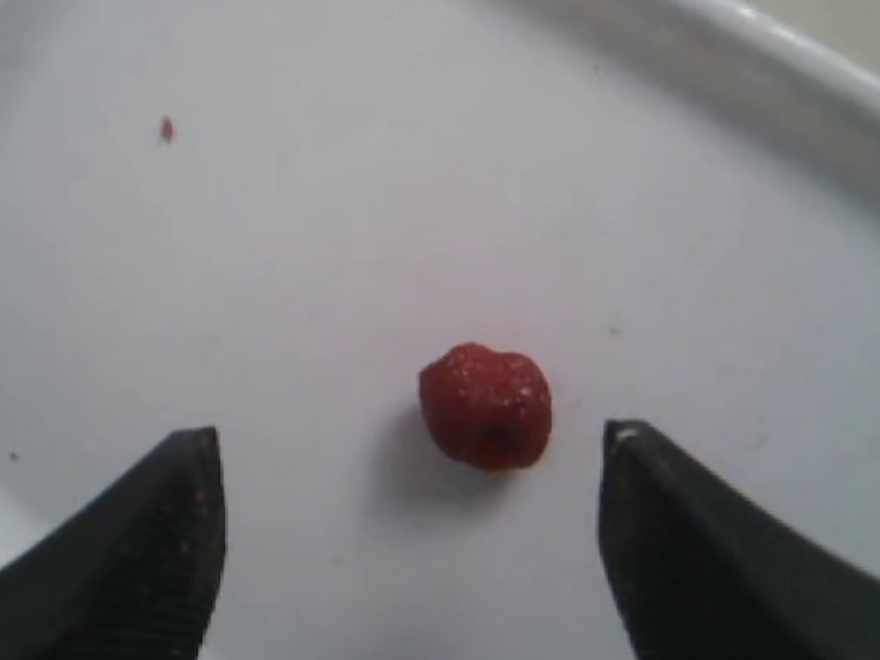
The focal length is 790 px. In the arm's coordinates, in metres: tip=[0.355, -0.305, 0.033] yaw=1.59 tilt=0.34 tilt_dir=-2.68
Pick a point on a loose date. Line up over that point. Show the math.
Loose date: at (486, 406)
Spot straight below the gripper: (431, 435)
Offset right in the picture ≈ 0.010 m
Offset up in the picture ≈ 0.006 m
Picture right, in the arm's axes = (cos(yaw), sin(yaw)) = (cos(1.59), sin(1.59)) = (-0.019, 1.000)
Picture up, in the arm's axes = (-sin(yaw), cos(yaw)) = (-1.000, -0.019)
Move = offset right × picture right + offset up × picture up = 0.010 × (-0.019, 1.000) + 0.006 × (-1.000, -0.019) = (-0.006, 0.010) m
New position = tip + move = (0.355, -0.305) + (-0.006, 0.010) = (0.349, -0.295) m
Distance to move = √((-0.006)² + 0.010²) = 0.012 m
Lined up to begin with (within 0.02 m)? 0.012 < 0.02, so yes
